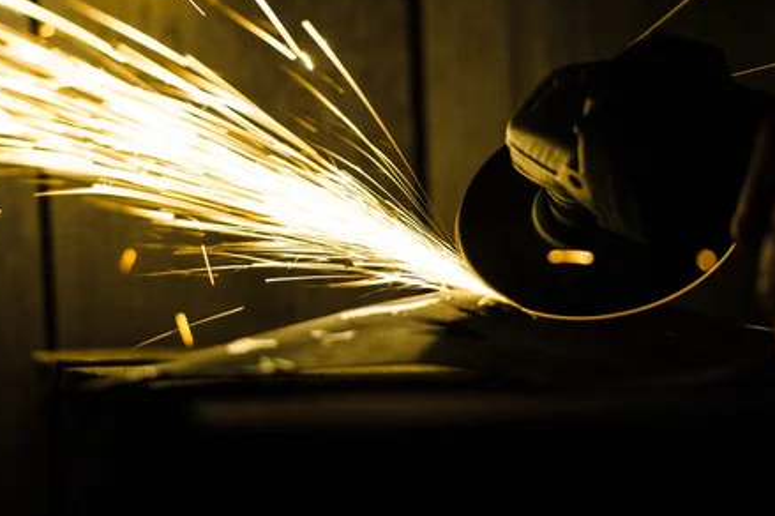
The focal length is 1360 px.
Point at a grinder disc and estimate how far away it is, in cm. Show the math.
Location: (565, 271)
Edges: (456, 221), (689, 288)
Span in pixels = √((689 − 456)² + (288 − 221)²) = 242 px
Actual span ≈ 11.3 cm
Depth = focal length × actual span / span in pixels = 1360 × 11.3 / 242 = 63.5 cm
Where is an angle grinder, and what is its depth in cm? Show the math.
Location: (615, 184)
Edges: (491, 287), (735, 82)
Span in pixels = √((735 − 491)² + (287 − 82)²) = 319 px
Actual span ≈ 12.7 cm
Depth = focal length × actual span / span in pixels = 1360 × 12.7 / 319 = 54.1 cm
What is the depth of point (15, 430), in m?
0.780
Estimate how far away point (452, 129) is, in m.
0.769
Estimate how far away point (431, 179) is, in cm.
76.8
